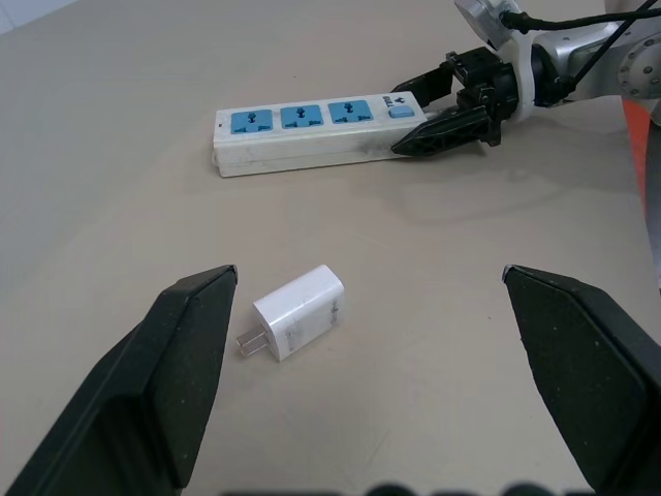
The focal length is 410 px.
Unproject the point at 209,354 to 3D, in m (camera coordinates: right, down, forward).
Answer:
(-0.024, 0.021, 0.082)

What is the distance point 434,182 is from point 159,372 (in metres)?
0.299

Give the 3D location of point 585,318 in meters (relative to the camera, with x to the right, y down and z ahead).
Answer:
(0.045, 0.012, 0.071)

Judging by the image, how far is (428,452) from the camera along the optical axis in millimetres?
198

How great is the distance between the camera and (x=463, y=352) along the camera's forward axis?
0.759 ft

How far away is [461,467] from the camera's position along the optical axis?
193 mm

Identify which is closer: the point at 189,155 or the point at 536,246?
the point at 536,246

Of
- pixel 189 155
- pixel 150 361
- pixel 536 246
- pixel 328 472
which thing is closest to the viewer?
pixel 150 361

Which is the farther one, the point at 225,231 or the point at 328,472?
the point at 225,231

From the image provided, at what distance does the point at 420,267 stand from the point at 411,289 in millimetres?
20

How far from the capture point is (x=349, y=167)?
1.136ft

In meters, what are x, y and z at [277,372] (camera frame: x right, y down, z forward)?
(-0.030, 0.069, 0.228)

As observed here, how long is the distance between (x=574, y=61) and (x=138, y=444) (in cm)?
37.4

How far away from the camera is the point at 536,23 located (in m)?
0.277

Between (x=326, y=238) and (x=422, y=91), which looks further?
(x=422, y=91)

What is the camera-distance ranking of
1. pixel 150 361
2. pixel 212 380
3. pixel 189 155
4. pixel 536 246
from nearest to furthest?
pixel 150 361, pixel 212 380, pixel 536 246, pixel 189 155

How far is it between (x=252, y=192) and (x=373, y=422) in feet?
0.656

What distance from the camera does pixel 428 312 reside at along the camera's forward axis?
24.9cm

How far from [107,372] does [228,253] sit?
230 millimetres

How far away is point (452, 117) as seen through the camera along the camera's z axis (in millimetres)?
316

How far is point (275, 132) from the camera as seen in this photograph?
325 mm

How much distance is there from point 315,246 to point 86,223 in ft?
0.590

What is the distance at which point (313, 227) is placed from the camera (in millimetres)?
301
